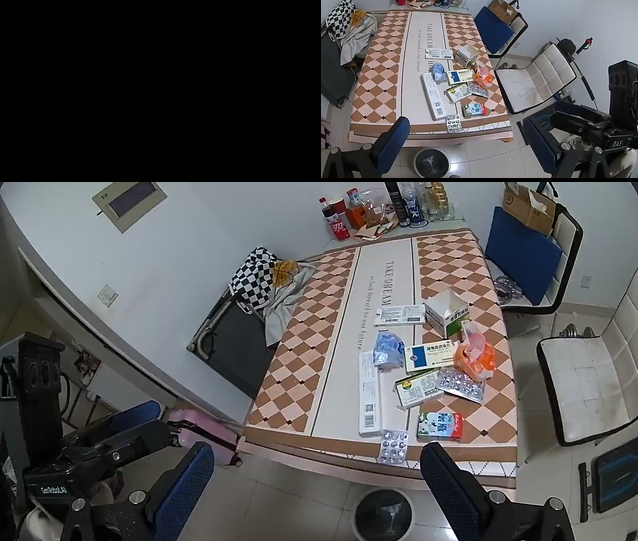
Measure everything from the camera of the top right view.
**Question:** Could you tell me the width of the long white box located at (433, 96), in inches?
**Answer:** About 2.2 inches.

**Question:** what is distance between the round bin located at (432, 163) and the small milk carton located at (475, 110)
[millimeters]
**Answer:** Looks like 783 millimeters.

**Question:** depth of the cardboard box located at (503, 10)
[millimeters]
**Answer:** About 1109 millimeters.

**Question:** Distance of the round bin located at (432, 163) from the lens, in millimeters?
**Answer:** It's roughly 955 millimeters from the lens.

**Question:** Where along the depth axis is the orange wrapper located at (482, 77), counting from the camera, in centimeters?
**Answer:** Roughly 65.2 centimeters.

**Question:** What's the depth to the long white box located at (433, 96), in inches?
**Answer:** Roughly 21.2 inches.

